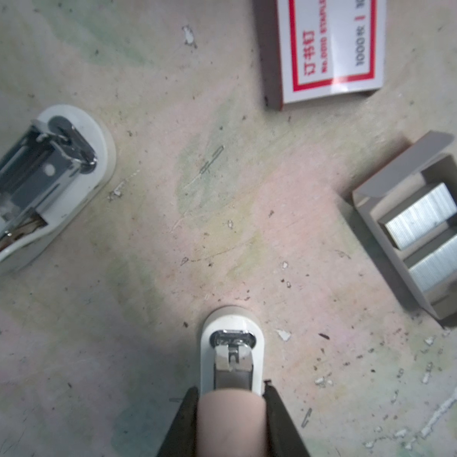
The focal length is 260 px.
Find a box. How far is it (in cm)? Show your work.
Location: (331, 32)
Edge pixels: (280, 51), (384, 51)
Size in the image = 384 - 280 = 104 px
Physical size ≈ 3.0 cm
Depth = focal length × physical size / size in the image = 260 × 3.0 / 104 = 7.5 cm
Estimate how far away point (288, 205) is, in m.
0.101
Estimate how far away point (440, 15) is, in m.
0.082
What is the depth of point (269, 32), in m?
0.085
